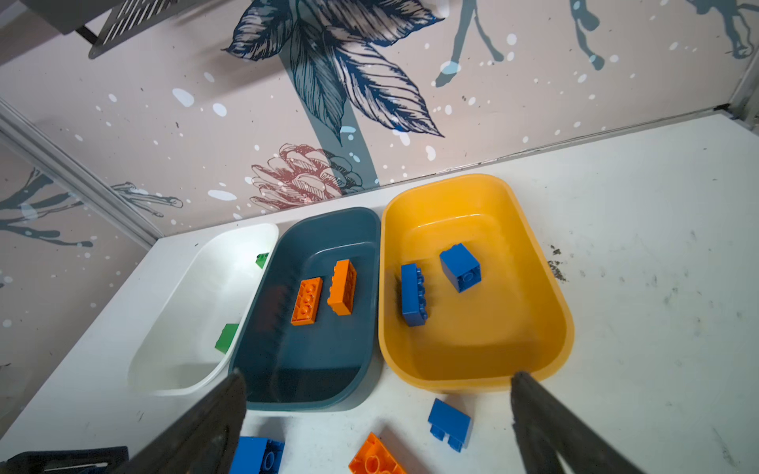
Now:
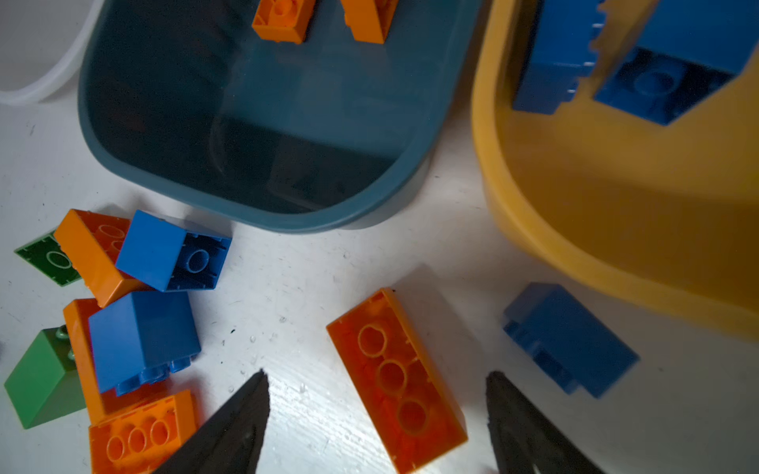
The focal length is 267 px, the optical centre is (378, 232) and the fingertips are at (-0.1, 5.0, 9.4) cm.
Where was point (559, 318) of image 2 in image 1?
[440, 412]
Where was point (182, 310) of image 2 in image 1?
out of view
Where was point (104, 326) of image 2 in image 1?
out of view
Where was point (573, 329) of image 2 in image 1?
[446, 415]
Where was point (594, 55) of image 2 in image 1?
[421, 302]
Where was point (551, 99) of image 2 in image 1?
[418, 319]
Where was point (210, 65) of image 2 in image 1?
[271, 346]
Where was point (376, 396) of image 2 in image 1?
out of view
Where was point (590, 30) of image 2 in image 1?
[417, 286]
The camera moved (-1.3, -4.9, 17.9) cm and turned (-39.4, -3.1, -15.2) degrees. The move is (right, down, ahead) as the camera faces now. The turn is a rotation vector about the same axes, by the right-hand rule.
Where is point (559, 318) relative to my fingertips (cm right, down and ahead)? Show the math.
Same point in image 1: (440, 412)
Lens distortion: small
Without the rotation = (440, 412) rotated by (39.4, 3.1, 15.2) degrees = (424, 219)
Parallax in x = 424 - 559 = -135 px
Pixels from centre = 424 - 378 = 46 px
Depth = (focal length * move right - pixels from centre * move ahead) / parallax = (267 * (-1.3) - 46 * 17.9) / (-135) = (-347.1 - 823.4) / (-135) = -1170.5 / (-135) = 8.7 cm
Right of the camera ~ 5.9 cm
Down from the camera ~ 2.6 cm
Offset = (right, down, depth) - fingertips = (5.9, 2.6, 8.7) - (-0.1, 5.0, 9.4) = (6.0, -2.4, -0.7) cm
Between the fingers? no
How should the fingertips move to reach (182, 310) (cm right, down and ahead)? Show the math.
Same point in image 1: out of view, so can't triangulate
Depth ~ 16.0 cm
Right of the camera ~ -11.8 cm
Down from the camera ~ 4.4 cm
Offset = (right, down, depth) - fingertips = (-11.8, 4.4, 16.0) - (-0.1, 5.0, 9.4) = (-11.7, -0.6, 6.6) cm
Between the fingers? no
